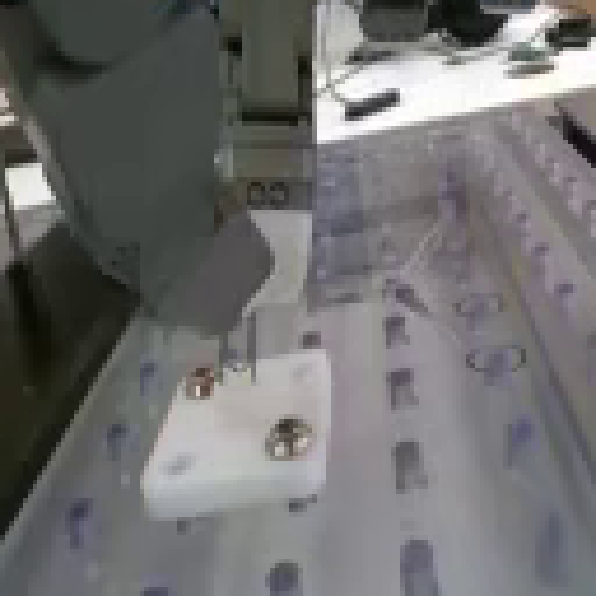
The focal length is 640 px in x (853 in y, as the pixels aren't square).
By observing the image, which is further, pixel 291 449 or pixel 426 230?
pixel 426 230

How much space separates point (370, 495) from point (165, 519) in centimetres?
4.4

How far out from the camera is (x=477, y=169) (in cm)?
27.5

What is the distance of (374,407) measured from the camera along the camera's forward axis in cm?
15.8

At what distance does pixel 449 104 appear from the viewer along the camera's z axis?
652 mm

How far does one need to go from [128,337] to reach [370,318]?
8.3cm

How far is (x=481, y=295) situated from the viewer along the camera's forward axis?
188mm

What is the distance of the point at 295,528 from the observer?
13.3 cm

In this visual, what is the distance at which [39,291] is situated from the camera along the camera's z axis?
9.73 inches

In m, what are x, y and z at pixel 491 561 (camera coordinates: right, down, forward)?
(0.035, 0.036, 0.114)

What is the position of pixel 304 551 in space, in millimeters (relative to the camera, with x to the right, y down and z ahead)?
(2, 37, 127)

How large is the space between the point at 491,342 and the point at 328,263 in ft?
0.254

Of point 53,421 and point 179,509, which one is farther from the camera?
point 53,421

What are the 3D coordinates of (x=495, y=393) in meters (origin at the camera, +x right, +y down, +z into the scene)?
(0.048, 0.017, 0.151)

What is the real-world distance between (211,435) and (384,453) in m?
0.040

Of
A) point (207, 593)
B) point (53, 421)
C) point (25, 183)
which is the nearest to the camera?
point (207, 593)

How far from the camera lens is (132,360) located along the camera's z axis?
8.09 inches

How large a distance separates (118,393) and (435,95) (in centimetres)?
57.9

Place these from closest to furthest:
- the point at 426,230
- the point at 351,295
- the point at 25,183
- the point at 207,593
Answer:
the point at 207,593, the point at 351,295, the point at 426,230, the point at 25,183

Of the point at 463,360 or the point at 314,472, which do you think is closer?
the point at 314,472

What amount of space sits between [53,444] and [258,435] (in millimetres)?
62

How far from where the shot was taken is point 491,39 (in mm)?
881

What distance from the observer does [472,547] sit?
11.8cm
